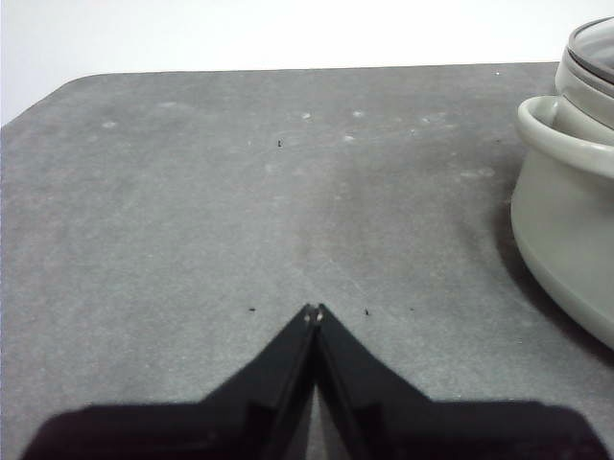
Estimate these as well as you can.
What's the z-distance of the surface at (x=469, y=230) from the camera? (in mm)

342

Is the surface at (x=28, y=86) located more distant from the camera compared to the pot at (x=566, y=219)?

yep

At what distance from the camera does the surface at (x=32, y=120) appear? (in mm)

555

Is the surface at (x=137, y=218) farther from the camera than the surface at (x=119, y=308)?

yep

Estimate the distance that separates the pot at (x=566, y=219) and the surface at (x=137, y=218). (in mm)

310

Distance of the surface at (x=247, y=126) from camera < 740 millimeters?

yep

